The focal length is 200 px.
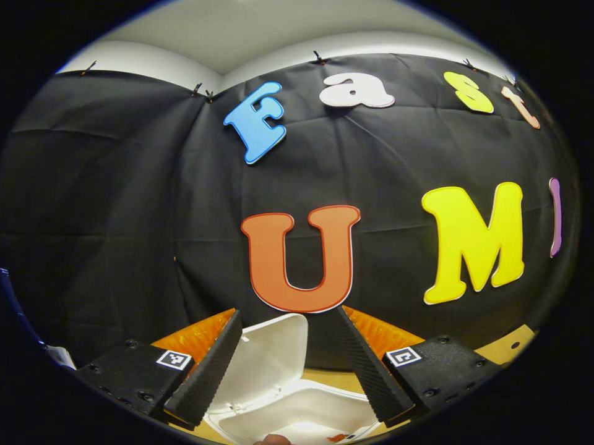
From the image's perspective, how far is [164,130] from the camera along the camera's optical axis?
0.587m

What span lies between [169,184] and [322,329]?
71.8 cm

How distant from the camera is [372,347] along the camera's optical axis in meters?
0.077

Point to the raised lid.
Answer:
(268,355)

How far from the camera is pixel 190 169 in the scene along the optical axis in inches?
23.91

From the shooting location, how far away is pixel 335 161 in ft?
1.633

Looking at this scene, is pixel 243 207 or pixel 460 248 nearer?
pixel 460 248

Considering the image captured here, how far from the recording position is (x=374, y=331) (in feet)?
0.311

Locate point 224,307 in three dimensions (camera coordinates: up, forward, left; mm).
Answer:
(-277, 493, 206)

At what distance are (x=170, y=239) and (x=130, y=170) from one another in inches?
12.77

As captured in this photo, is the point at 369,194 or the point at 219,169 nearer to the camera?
the point at 369,194

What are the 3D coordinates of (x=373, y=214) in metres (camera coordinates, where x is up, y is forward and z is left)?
(0.023, 0.451, -0.184)

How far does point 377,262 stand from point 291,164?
1.209 feet

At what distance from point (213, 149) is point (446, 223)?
2.515 feet

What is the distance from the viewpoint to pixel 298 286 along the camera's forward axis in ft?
1.523

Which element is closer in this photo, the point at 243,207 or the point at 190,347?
the point at 190,347

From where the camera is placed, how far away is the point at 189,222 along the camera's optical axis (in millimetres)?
565

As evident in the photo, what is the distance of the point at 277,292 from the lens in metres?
0.470
